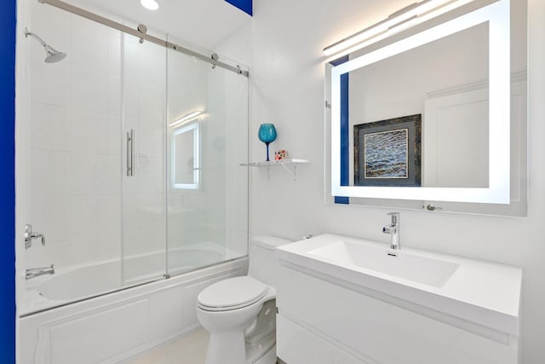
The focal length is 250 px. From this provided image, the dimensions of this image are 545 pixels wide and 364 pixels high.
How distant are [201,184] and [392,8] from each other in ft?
6.07

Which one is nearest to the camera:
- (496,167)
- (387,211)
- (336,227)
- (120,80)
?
(496,167)

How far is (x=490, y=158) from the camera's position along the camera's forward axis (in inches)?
39.9

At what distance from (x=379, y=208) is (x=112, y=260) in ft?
7.43

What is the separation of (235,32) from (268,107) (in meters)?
1.00

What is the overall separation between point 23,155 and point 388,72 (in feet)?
6.40

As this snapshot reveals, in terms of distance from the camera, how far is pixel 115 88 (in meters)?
2.21

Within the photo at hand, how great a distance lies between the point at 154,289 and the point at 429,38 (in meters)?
2.23

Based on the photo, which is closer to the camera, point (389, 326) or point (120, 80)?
point (389, 326)

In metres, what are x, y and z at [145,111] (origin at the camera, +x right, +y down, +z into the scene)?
(-1.20, -0.66, 2.31)

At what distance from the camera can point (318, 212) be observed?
1.68 m

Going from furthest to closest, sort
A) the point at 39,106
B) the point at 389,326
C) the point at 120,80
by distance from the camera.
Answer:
the point at 120,80 > the point at 39,106 > the point at 389,326

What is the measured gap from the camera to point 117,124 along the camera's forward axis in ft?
7.36

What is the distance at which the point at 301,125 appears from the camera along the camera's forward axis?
1.81m

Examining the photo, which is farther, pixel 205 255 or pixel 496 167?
pixel 205 255

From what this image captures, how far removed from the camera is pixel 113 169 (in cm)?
223

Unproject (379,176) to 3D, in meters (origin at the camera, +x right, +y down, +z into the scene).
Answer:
(0.59, -0.03, 1.36)

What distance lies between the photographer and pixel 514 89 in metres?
0.97

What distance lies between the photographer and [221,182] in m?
2.33

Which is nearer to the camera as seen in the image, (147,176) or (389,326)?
(389,326)

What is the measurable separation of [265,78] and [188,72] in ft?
2.17

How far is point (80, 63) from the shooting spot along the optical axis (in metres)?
2.06

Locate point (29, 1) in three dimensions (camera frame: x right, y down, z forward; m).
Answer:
(-1.48, -1.10, 1.50)
